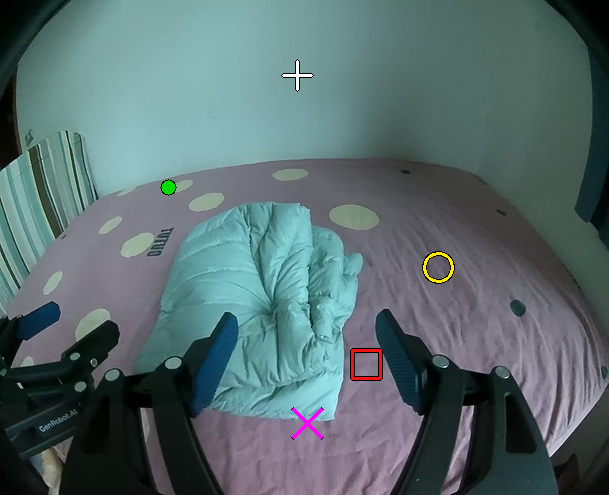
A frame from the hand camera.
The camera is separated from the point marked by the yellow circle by 15.9 inches.
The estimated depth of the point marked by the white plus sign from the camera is 24.4 inches.
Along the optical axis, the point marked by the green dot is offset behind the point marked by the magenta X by 21.8 inches.
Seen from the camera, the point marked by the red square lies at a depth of 10.8 inches.
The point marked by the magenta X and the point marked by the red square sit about 4.3 inches from each other.
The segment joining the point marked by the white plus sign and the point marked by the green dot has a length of 24.9 inches.
